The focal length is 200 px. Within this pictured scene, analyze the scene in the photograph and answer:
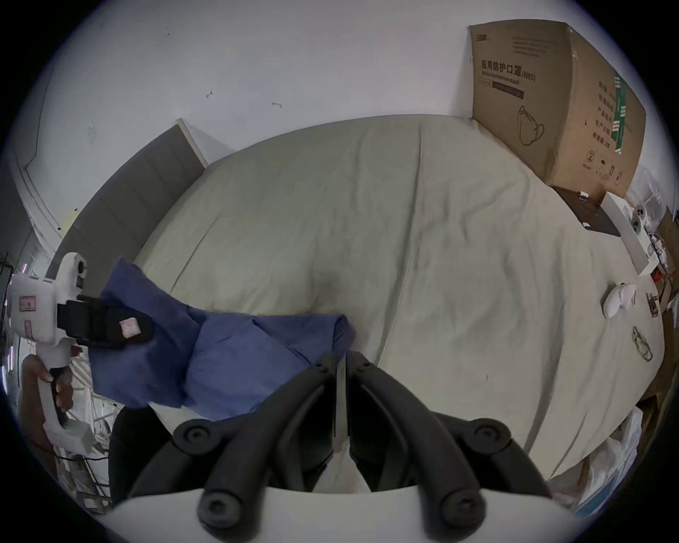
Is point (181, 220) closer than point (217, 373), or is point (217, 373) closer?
point (217, 373)

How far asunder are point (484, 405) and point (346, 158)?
58.5 cm

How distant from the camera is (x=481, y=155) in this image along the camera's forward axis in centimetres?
40.2

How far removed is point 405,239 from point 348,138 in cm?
50.4

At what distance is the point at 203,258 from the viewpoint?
39.0 cm

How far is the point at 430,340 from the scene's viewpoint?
0.207 m

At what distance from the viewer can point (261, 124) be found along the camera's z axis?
0.798 meters

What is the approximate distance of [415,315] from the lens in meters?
0.227

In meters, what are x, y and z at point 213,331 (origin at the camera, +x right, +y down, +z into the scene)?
(-0.194, 0.092, 0.260)

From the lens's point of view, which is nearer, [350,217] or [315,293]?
[315,293]

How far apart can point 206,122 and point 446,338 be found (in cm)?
136.9

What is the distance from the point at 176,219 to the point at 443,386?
912 millimetres

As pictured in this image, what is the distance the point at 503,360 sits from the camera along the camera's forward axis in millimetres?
167

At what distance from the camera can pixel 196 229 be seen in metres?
0.479

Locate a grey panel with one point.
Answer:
(121, 206)

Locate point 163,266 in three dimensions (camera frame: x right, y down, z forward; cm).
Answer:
(-50.5, -1.6, 43.2)

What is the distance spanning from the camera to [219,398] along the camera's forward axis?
196mm

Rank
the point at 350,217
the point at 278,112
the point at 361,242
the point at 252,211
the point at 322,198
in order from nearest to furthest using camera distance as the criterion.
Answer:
the point at 361,242 < the point at 350,217 < the point at 322,198 < the point at 252,211 < the point at 278,112
